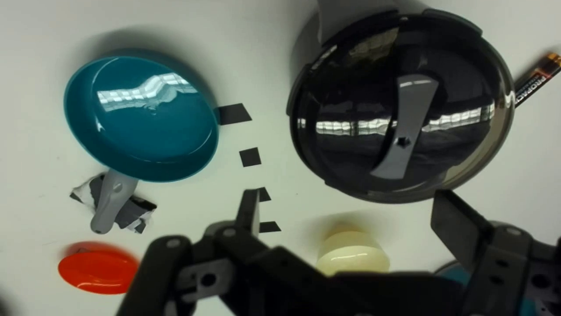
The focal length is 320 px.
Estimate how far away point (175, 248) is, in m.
0.105
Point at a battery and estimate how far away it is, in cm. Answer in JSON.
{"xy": [537, 81], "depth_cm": 24.0}
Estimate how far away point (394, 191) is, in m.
0.200
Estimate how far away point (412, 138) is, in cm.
16.6
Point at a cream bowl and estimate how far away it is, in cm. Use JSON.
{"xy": [351, 254], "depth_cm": 34.9}
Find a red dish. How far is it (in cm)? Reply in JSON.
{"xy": [98, 274], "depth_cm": 40.7}
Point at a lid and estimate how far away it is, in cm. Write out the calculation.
Pixel: (376, 105)
Endpoints: (291, 118), (513, 96)
Apparent span = sqrt((513 - 291)^2 + (118 - 96)^2) = 223 px
Physical span: about 11.4 cm
Distance from the camera = focal length * physical span / apparent span = 320 * 11.4 / 223 = 16.4 cm
